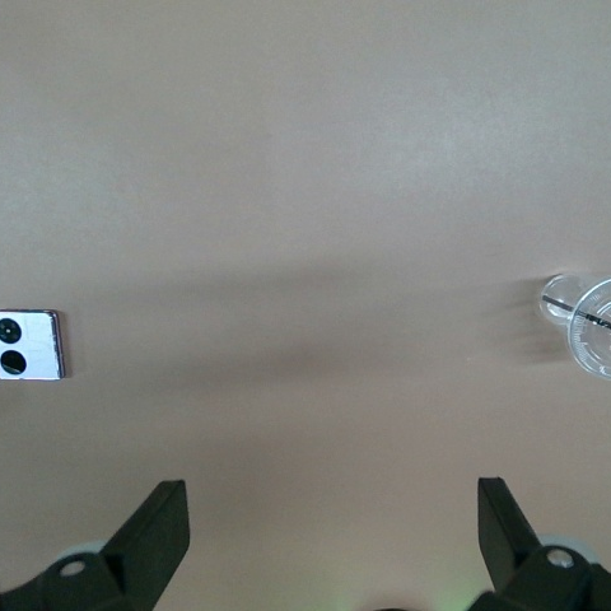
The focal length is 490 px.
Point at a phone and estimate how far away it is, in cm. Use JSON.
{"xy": [27, 345], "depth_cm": 58.6}
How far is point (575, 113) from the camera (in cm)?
53.0
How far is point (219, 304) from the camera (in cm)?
58.5
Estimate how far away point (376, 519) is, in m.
0.64
